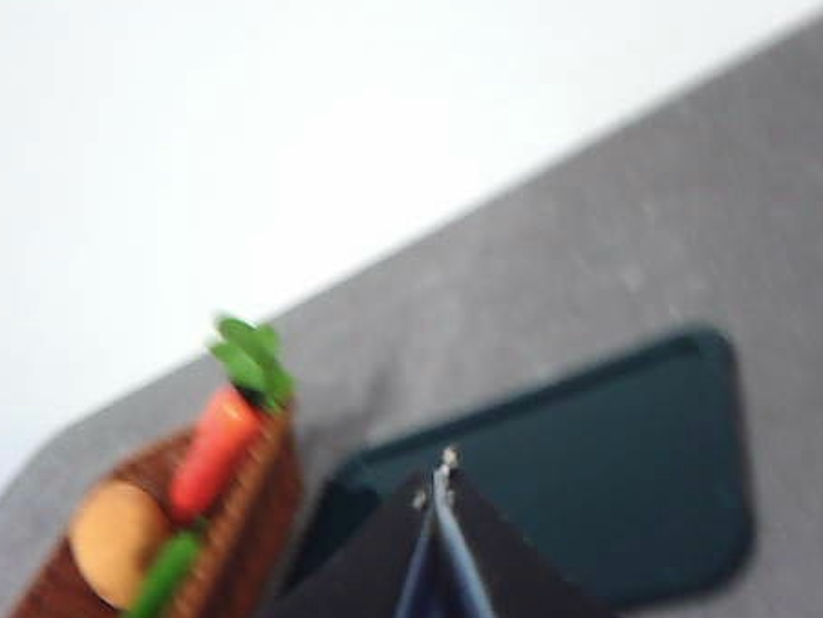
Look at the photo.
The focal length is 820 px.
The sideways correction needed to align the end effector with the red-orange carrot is 13.0 cm left.
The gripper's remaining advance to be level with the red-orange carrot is 35.6 cm.
